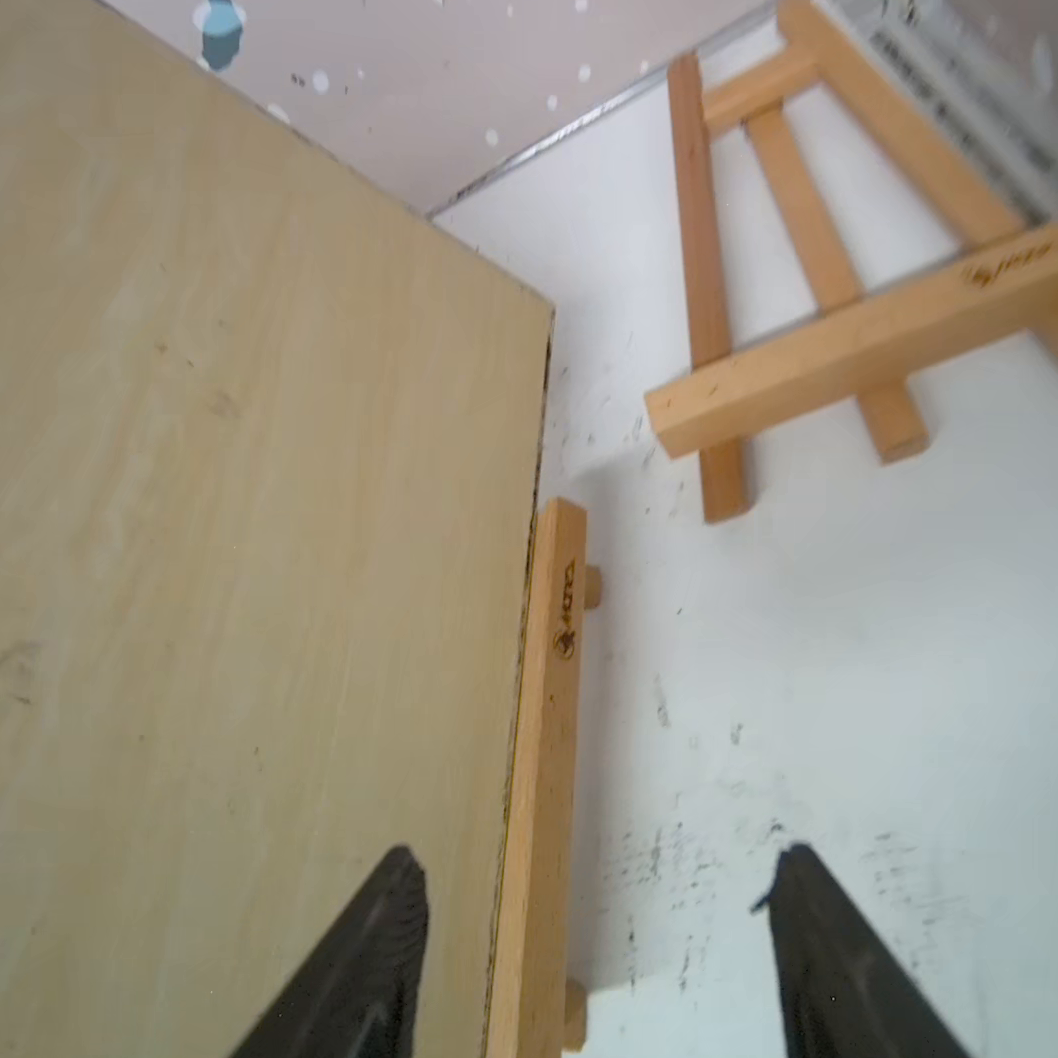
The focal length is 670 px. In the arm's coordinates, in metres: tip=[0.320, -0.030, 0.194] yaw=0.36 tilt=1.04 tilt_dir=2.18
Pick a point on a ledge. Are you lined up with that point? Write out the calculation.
Ledge: pixel (544, 735)
Going straight down, the gripper lands at: (800, 902)
Gap right in the image ~ -0.075 m
Gap up in the image ~ 0.048 m
Image right, in the arm's axes = (cos(yaw), sin(yaw)) = (cos(0.36), sin(0.36)) = (0.936, 0.352)
Image up, in the arm's axes = (-sin(yaw), cos(yaw)) = (-0.352, 0.936)
Move = gap right * image right + gap up * image up = -0.075 * (0.936, 0.352) + 0.048 * (-0.352, 0.936) = (-0.087, 0.019) m
Goal = tip + move = (0.320, -0.030) + (-0.087, 0.019) = (0.233, -0.011) m
Distance to move = sqrt((-0.087)**2 + 0.019**2) = 0.089 m
Lined up (within 0.02 m)? 0.089 >= 0.02, so no
